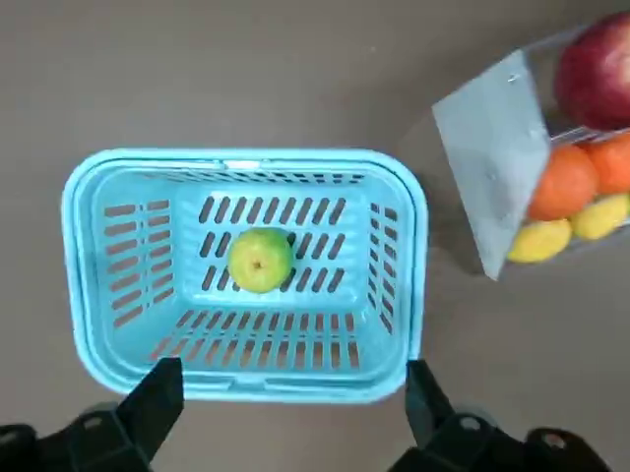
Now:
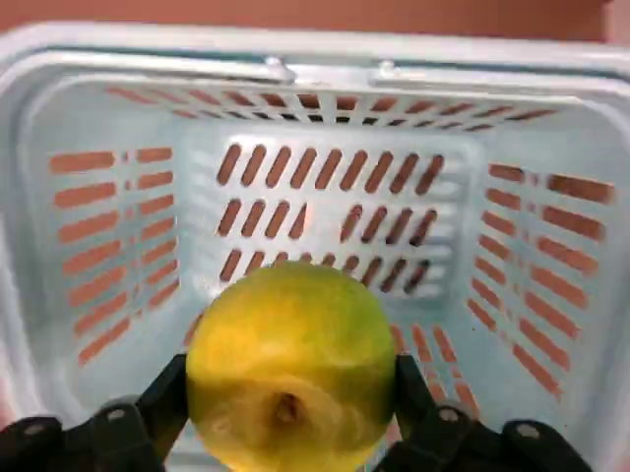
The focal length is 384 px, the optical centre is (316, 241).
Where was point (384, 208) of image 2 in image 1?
[309, 234]
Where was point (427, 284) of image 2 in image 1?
[343, 286]
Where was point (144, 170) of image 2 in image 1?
[152, 214]
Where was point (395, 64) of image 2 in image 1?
[270, 161]
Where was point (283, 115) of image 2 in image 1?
[235, 179]
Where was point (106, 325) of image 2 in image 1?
[129, 308]
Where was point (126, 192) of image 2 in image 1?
[142, 227]
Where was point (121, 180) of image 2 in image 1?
[139, 220]
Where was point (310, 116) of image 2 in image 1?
[252, 179]
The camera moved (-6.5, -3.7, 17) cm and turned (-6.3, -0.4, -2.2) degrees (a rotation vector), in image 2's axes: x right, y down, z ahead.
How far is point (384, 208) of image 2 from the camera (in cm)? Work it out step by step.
Match in image 1: (309, 234)
Lens distortion: small
Corrected for the turn = (309, 234) rotated by (6.3, 0.4, 2.2) degrees = (313, 191)
Parallax in x = 313 - 384 = -71 px
Pixels from centre = 313 - 316 = -3 px
Depth = (focal length * move right - pixels from centre * move ahead) / parallax = (384 * (-6.5) - (-3) * 17) / (-71) = (-2496 - (-51)) / (-71) = -2445 / (-71) = 34.4 cm
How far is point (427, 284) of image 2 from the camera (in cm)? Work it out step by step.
Match in image 1: (343, 286)
Lens distortion: small
Corrected for the turn = (343, 286) rotated by (6.3, 0.4, 2.2) degrees = (345, 245)
Parallax in x = 345 - 427 = -82 px
Pixels from centre = 345 - 316 = 29 px
Depth = (focal length * move right - pixels from centre * move ahead) / parallax = (384 * (-6.5) - 29 * 17) / (-82) = (-2496 - 493) / (-82) = -2989 / (-82) = 36.5 cm
